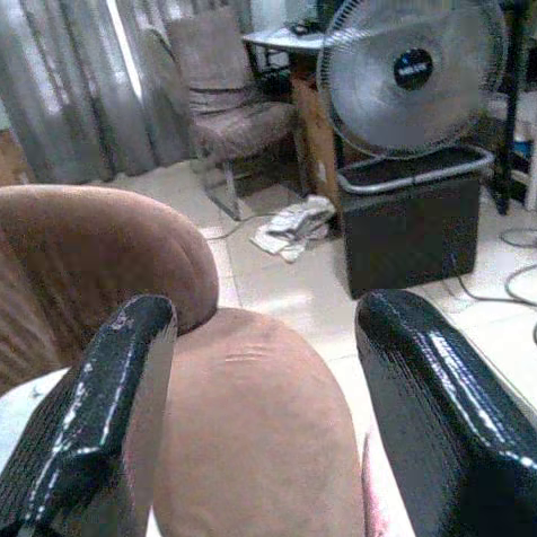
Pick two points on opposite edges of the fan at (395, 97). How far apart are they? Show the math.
Actual size: about 41.1 cm
Edge pixels: (322, 97), (486, 97)
Apparent size = 486 - 322 = 164 px
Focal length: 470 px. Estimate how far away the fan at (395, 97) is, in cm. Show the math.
Distance = focal length * actual size / apparent size = 470 * 41.1 / 164 = 117.8 cm
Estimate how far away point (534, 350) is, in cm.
108.0
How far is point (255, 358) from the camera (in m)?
0.727
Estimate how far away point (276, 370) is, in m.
0.694
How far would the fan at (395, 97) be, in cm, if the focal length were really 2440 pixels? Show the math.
Distance = focal length * actual size / apparent size = 2440 * 41.1 / 164 = 611.5 cm
